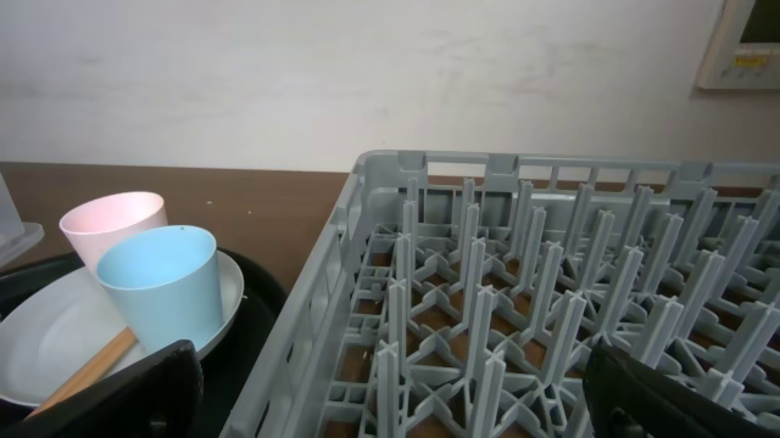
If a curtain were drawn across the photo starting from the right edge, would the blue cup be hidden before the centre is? no
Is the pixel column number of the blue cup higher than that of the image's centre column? no
